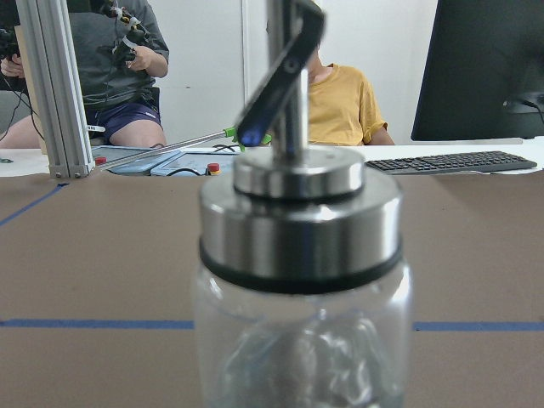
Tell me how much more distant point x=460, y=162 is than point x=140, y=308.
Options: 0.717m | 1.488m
0.717m
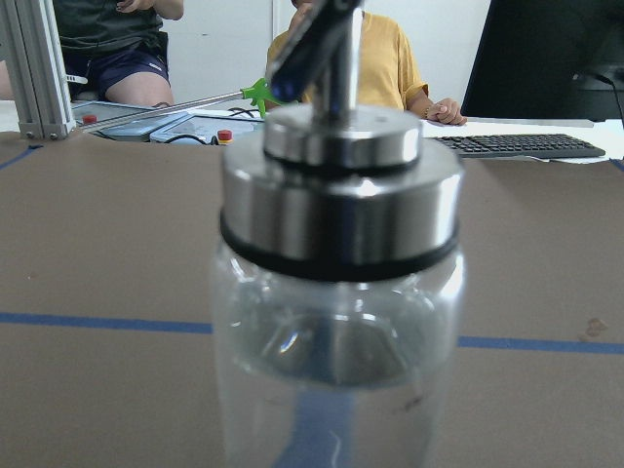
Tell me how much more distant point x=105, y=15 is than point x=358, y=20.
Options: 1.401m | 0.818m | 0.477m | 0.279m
1.401m
